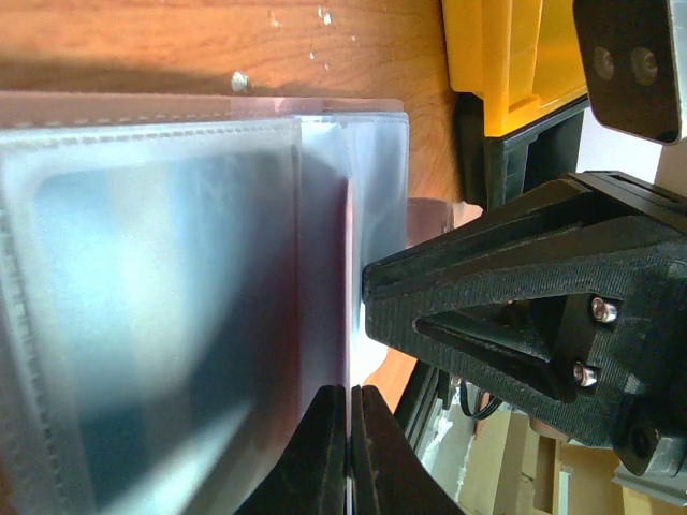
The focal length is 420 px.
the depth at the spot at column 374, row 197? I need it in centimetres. 13.6
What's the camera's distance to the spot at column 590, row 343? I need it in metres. 0.109
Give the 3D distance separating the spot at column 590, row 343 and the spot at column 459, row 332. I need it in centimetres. 3.7
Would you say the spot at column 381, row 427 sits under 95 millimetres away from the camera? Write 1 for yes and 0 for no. 1
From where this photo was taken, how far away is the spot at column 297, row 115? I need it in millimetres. 90
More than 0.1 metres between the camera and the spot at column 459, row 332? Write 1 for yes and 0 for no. 1
